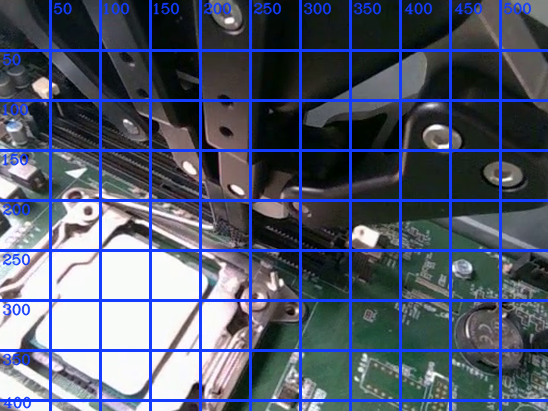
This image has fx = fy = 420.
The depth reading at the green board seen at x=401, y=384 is 0.139m.
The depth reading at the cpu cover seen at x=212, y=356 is 0.131m.
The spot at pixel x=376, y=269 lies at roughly 0.162m from the camera.
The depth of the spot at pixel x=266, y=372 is 0.137m.
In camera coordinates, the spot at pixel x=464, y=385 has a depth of 0.141m.
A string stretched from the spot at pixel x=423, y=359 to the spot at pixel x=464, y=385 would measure 0.015m.
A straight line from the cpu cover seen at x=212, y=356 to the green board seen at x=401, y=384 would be 0.062m long.
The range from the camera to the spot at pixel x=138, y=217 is 0.159m.
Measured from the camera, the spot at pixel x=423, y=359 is 0.144m away.
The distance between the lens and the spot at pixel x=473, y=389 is 0.141m.
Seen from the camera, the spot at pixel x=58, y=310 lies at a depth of 0.133m.
